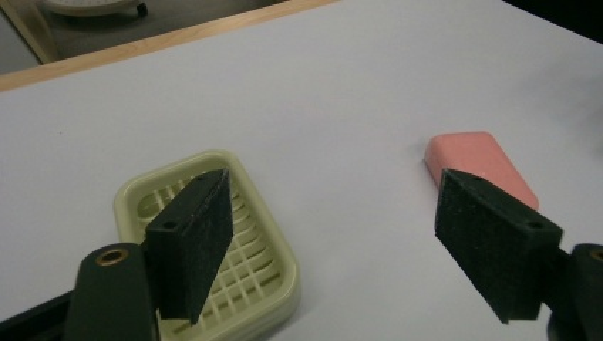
[INFO] far object the point at (191, 196) vs the pale green slotted soap dish at (245, 235): pale green slotted soap dish at (245, 235)
[INFO] the pink soap bar at (472, 162) camera depth (cm): 22.7
[INFO] the point at (470, 125) depth estimate (cm): 29.2
